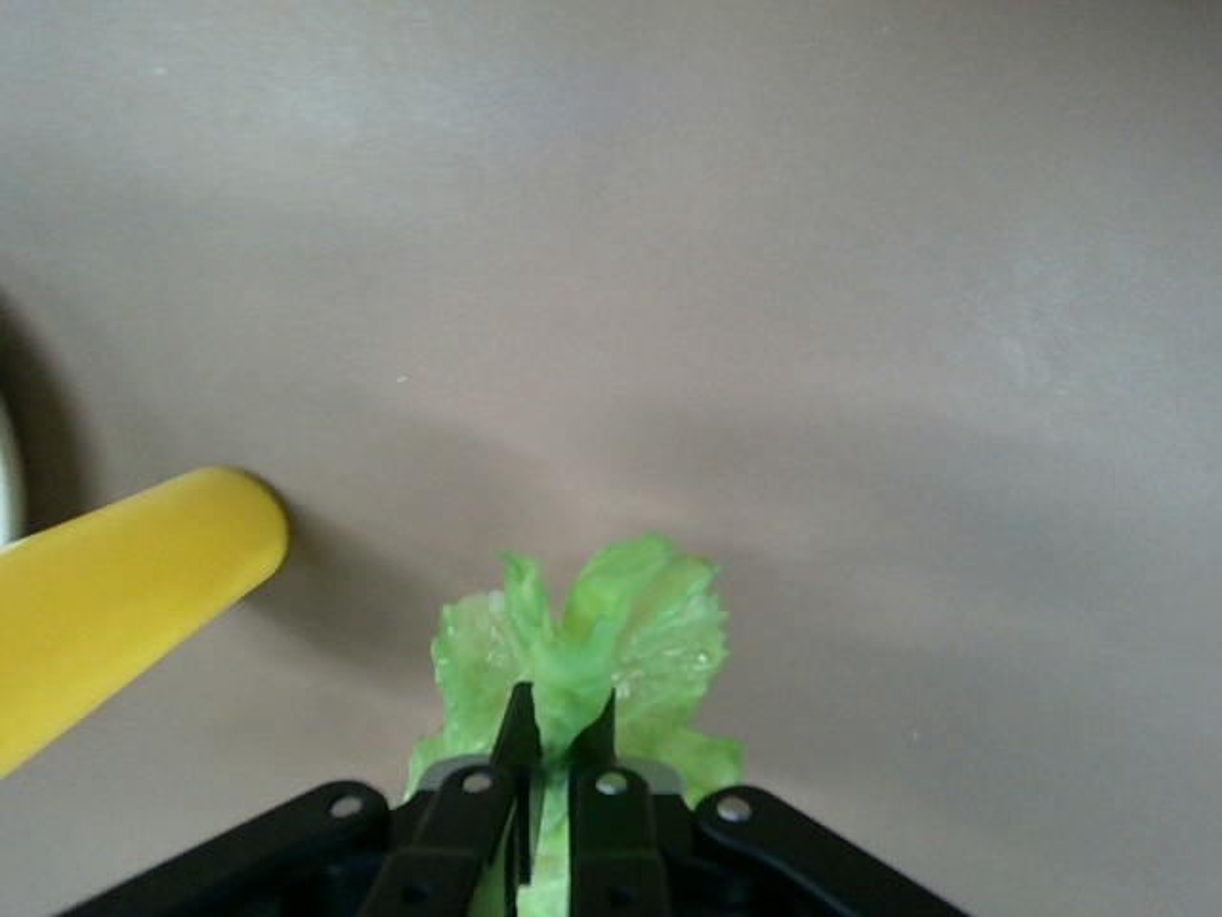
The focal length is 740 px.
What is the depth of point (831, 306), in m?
0.24
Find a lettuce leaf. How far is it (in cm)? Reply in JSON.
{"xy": [638, 629], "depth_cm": 15.4}
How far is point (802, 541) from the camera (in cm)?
26.3
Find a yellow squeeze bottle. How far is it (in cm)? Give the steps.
Pixel: (107, 587)
Opposite edges: (55, 527), (155, 660)
Span in pixels = √((155 - 55)² + (660 - 527)²) = 166 px
Physical span ≈ 4.5 cm
Distance = focal length · physical span / span in pixels = 740 · 4.5 / 166 = 20.1 cm
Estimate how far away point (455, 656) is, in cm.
16.3
